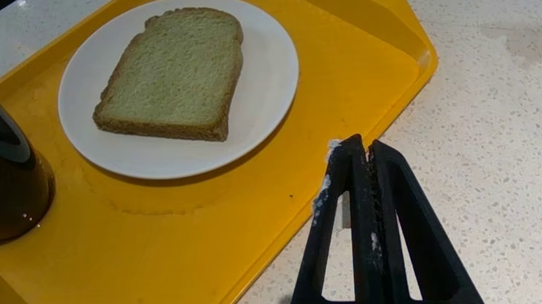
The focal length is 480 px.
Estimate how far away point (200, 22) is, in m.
0.433
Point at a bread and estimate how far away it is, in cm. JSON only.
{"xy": [171, 84], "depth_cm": 39.2}
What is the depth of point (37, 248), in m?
0.350
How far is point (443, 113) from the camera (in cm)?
41.2
